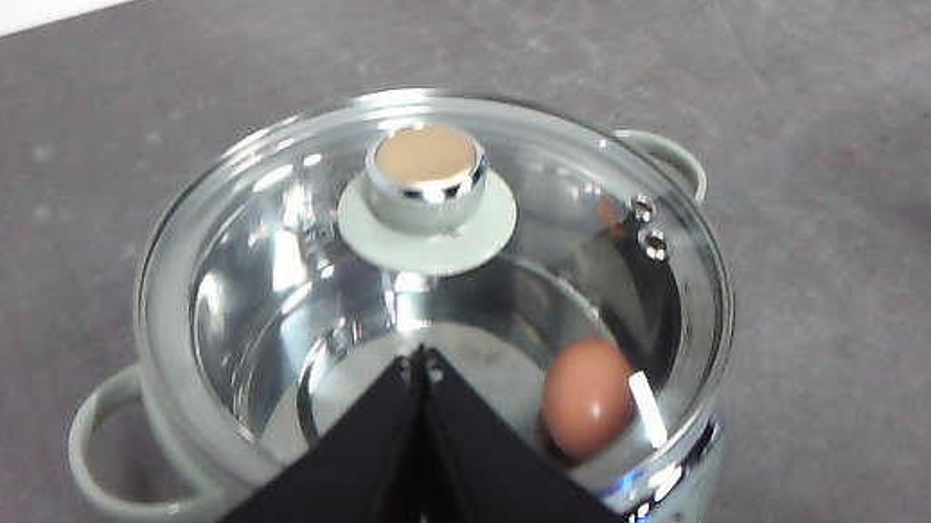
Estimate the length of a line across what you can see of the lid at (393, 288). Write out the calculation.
Actual span: about 23.7 cm
Edges: (139, 283), (730, 295)
Apparent span = sqrt((730 - 139)^2 + (295 - 283)^2) = 591 px
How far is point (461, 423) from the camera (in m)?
0.102
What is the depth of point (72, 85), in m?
0.686
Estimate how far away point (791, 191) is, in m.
0.563
